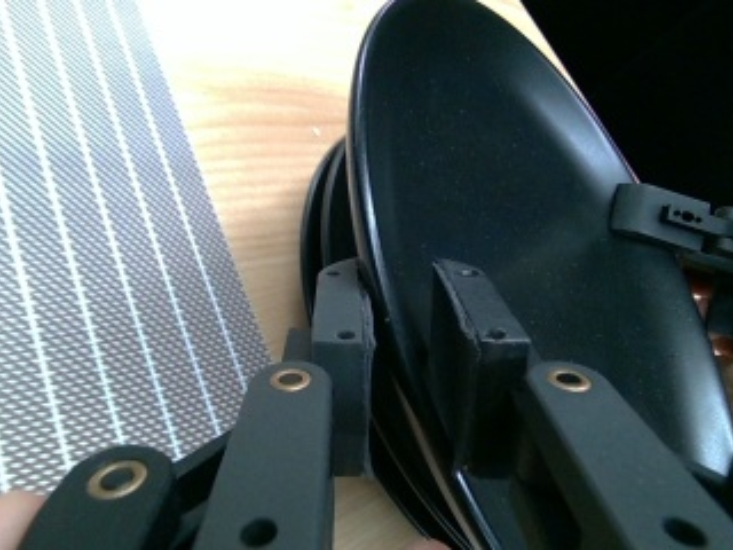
For this photo, is the spot at pixel (56, 262) or the spot at pixel (285, 269) closer to the camera?
A) the spot at pixel (56, 262)
B) the spot at pixel (285, 269)
A) the spot at pixel (56, 262)
For this photo, is the spot at pixel (205, 134) or the spot at pixel (706, 88) closer to the camera?
A) the spot at pixel (706, 88)
B) the spot at pixel (205, 134)
B) the spot at pixel (205, 134)
For this photo, is the spot at pixel (660, 383) or the spot at pixel (445, 363) closer to the camera?
A) the spot at pixel (445, 363)
B) the spot at pixel (660, 383)
A) the spot at pixel (445, 363)
Is the spot at pixel (356, 409) in excess of 0.05 meters from the lens?
A) Yes
B) No
A) Yes
Could you work out the distance between the spot at pixel (356, 409) and the spot at pixel (706, 88)?
A) 1.04 meters
B) 0.24 meters
C) 0.50 meters
D) 2.16 meters
A) 1.04 meters
how far the spot at pixel (285, 269) from the spot at pixel (56, 262)
A) 0.08 meters
B) 0.05 meters
C) 0.03 meters
A) 0.08 meters
